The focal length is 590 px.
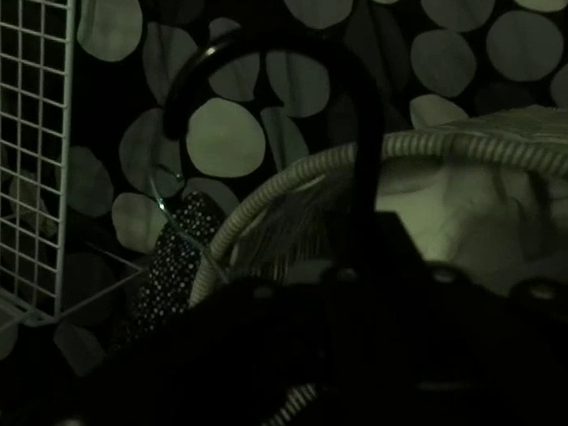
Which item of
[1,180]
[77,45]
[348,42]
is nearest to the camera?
[348,42]

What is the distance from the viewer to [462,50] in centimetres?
46.0

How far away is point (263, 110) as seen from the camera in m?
0.56

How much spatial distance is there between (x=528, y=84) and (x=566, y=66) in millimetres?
27

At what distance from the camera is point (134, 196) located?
0.68 metres

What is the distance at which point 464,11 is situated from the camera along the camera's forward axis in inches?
17.71

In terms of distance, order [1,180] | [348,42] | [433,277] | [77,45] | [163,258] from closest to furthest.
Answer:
1. [433,277]
2. [348,42]
3. [163,258]
4. [77,45]
5. [1,180]

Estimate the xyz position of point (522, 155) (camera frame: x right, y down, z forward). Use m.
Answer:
(0.082, -0.020, 0.209)

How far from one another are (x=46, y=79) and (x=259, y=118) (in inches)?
11.47

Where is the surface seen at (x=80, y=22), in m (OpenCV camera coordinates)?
(-0.234, -0.220, 0.661)

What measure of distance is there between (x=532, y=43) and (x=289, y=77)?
20.4cm

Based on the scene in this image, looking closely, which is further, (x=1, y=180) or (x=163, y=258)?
(x=1, y=180)

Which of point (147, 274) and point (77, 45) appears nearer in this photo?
point (147, 274)

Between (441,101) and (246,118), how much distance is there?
0.19m

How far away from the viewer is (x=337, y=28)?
0.51 metres

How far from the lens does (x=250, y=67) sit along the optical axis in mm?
557

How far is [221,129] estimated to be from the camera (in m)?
0.59

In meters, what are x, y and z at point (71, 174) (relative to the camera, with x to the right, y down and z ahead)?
(-0.268, -0.049, 0.729)

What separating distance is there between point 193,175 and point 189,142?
0.03m

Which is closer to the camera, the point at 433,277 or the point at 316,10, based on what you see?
the point at 433,277

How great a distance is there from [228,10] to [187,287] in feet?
0.87

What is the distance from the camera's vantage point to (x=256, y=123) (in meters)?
0.57

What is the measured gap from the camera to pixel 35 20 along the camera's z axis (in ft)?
2.17
